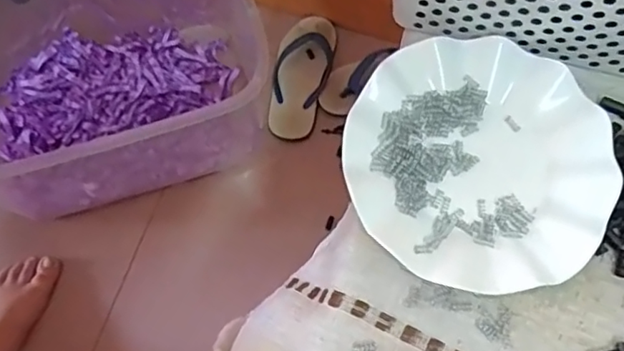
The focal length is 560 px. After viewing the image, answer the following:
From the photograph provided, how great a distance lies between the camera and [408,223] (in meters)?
0.374

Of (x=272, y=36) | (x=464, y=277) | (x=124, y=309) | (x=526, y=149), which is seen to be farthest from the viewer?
(x=272, y=36)

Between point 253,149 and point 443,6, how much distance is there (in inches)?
22.18

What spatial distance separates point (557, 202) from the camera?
0.379 m

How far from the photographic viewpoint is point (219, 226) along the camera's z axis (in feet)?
3.015

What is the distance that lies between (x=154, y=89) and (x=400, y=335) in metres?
0.692

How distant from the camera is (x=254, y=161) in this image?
3.048 ft

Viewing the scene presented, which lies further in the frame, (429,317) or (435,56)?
(435,56)

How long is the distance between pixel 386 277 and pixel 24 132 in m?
0.730

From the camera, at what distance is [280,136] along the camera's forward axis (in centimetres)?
93.2

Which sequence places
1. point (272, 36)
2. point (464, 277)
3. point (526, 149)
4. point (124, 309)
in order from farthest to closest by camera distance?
point (272, 36) > point (124, 309) > point (526, 149) > point (464, 277)

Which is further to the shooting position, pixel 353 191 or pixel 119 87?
pixel 119 87

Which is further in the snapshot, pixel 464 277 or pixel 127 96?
pixel 127 96

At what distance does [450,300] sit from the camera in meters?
0.367

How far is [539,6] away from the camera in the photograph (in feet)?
1.207

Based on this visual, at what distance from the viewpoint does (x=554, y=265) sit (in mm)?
354

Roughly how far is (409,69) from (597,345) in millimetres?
227

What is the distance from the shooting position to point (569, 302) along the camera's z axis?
1.198 feet

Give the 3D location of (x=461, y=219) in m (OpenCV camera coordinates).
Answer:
(0.103, 0.031, 0.382)

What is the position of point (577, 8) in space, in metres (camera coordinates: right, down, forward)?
(0.173, -0.109, 0.360)

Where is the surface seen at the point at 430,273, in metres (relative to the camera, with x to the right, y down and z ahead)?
(0.076, 0.063, 0.356)

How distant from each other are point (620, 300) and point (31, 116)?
86.0 centimetres

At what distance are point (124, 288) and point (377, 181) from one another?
608 millimetres
